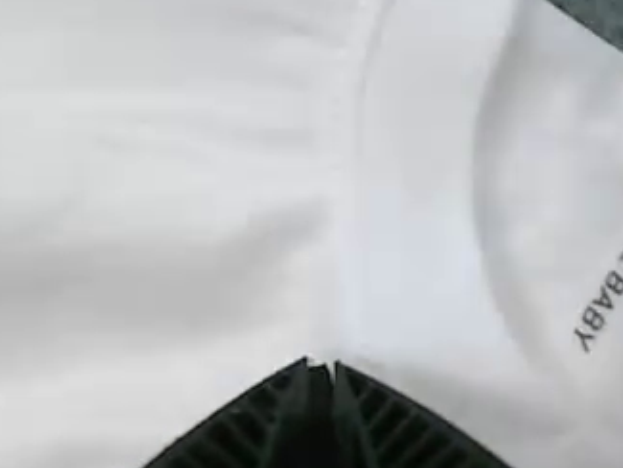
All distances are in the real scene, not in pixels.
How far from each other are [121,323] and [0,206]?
0.080 ft

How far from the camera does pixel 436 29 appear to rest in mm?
138

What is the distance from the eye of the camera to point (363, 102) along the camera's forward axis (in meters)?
0.138

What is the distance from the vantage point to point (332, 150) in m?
0.138

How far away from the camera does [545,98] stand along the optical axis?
0.462ft

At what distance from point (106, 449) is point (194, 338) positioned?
21mm

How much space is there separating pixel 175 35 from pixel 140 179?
2.3 cm

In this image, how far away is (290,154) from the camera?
13.8 centimetres

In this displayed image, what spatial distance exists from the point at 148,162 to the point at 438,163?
4.5cm

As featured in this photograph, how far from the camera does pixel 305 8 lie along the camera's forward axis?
0.453 feet

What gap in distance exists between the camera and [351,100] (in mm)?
138

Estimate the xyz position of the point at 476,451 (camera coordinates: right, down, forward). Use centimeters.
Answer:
(2.1, 2.7, 10.7)

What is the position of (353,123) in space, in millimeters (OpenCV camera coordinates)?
(7, -17, 138)

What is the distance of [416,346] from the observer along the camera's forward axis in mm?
135

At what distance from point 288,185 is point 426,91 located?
26mm

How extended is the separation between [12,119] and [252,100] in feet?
0.116

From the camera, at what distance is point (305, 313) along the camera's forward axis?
0.138m

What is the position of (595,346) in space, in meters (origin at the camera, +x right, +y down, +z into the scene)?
(0.045, 0.018, 0.134)
